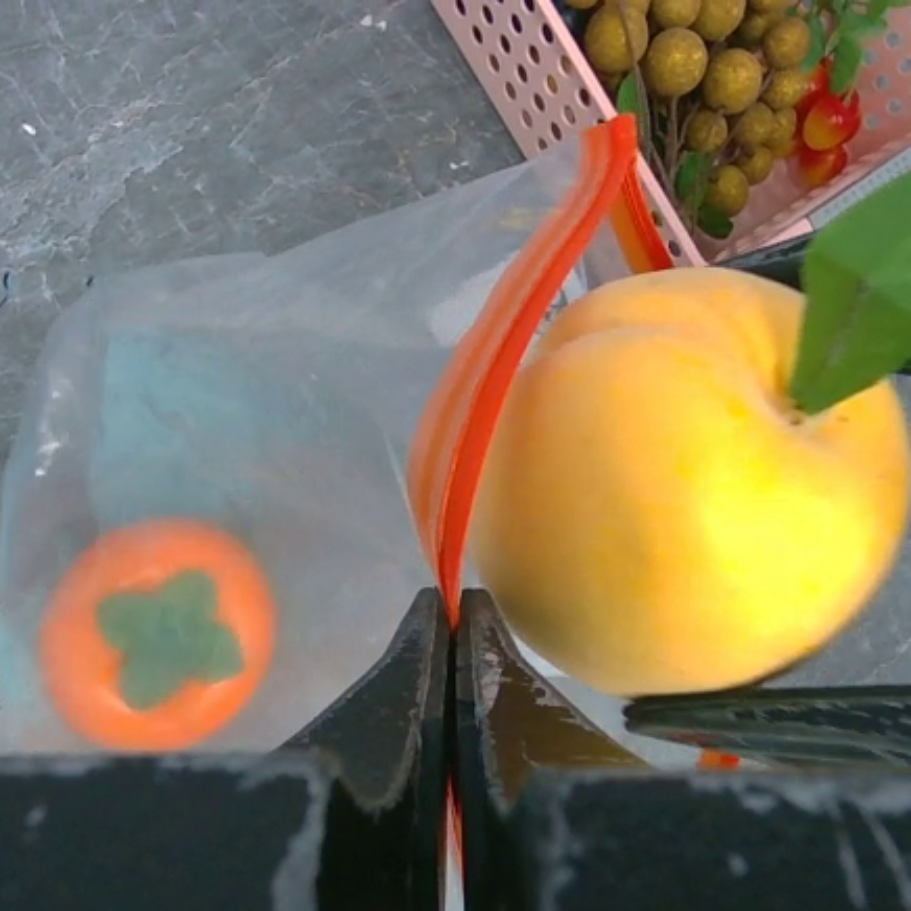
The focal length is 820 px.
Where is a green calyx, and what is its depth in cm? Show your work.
Location: (168, 634)
Edges: (123, 655), (216, 618)
Apparent size = sqrt((216 - 123)**2 + (655 - 618)**2) = 100 px
Actual size ~ 3.9 cm
Depth = focal length * actual size / apparent size = 820 * 3.9 / 100 = 32.0 cm
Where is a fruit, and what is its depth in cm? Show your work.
Location: (678, 55)
Edges: (648, 52), (702, 75)
Apparent size = sqrt((702 - 648)**2 + (75 - 52)**2) = 59 px
Actual size ~ 2.6 cm
Depth = focal length * actual size / apparent size = 820 * 2.6 / 59 = 36.1 cm
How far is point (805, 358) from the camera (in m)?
0.12
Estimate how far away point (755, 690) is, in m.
0.14
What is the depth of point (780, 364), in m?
0.13
